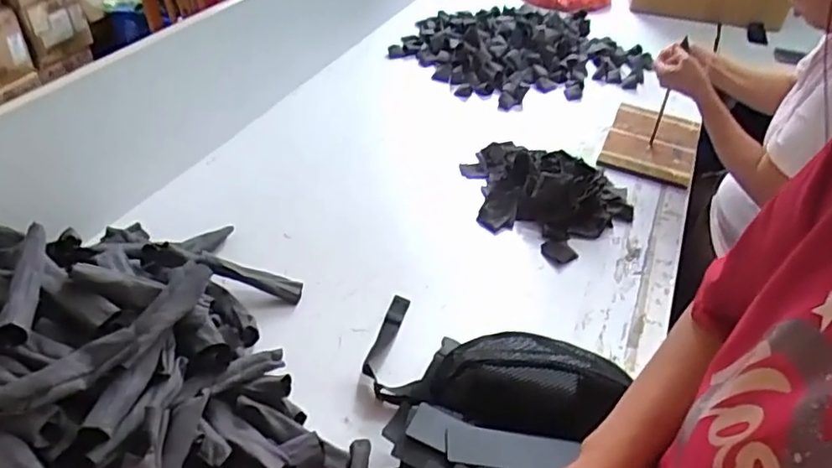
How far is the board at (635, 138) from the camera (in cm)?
127.2
